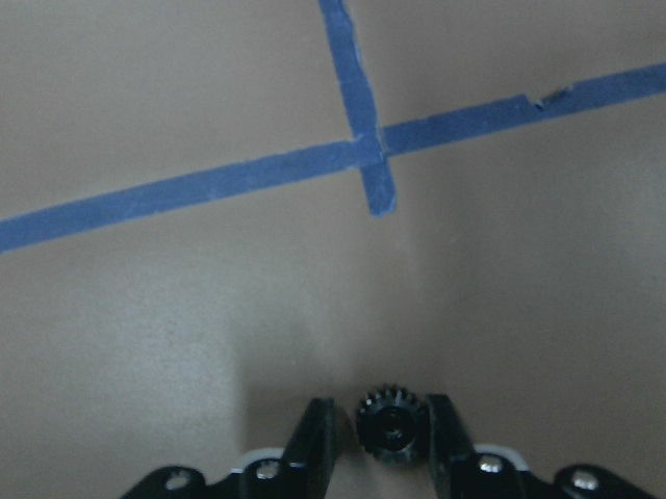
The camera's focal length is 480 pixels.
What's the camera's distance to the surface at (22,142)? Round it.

0.15 m

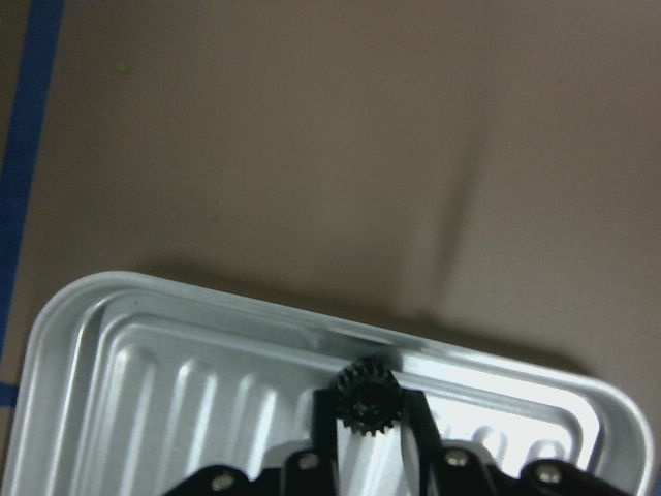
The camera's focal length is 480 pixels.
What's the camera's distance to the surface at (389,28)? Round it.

0.15 m

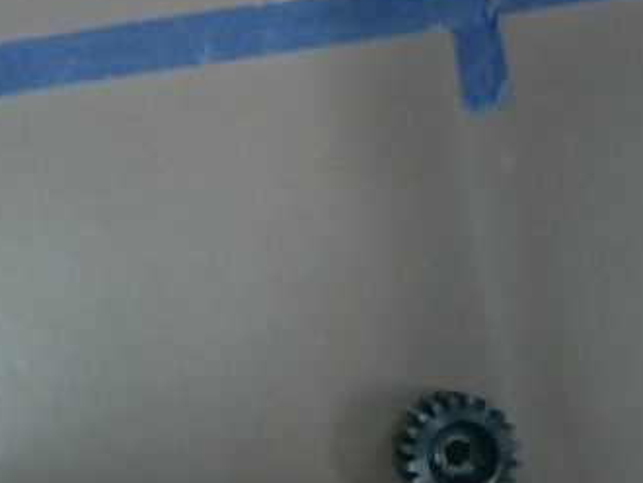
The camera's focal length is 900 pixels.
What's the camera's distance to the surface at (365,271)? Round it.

0.17 m

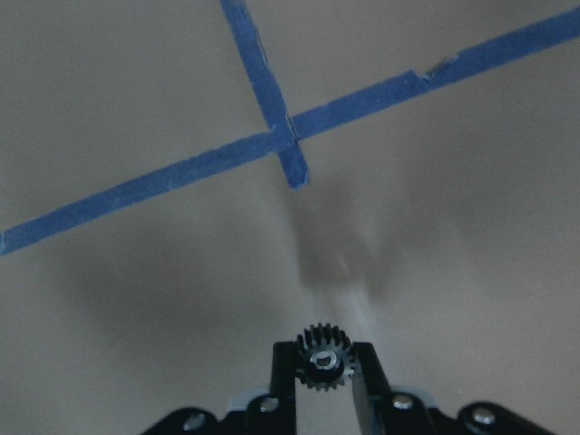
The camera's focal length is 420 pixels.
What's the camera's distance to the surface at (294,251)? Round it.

0.18 m

